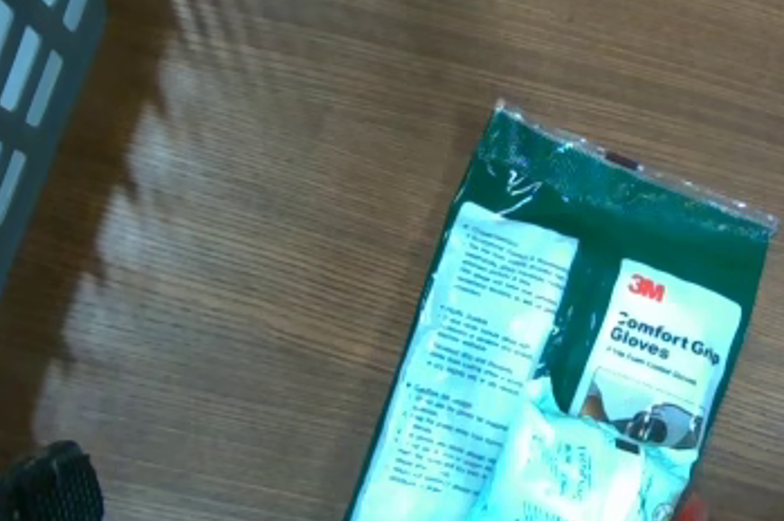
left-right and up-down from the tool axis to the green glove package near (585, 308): Right by 1.7 inches; down by 3.6 inches.
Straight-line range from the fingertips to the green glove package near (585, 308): 8.2 inches.
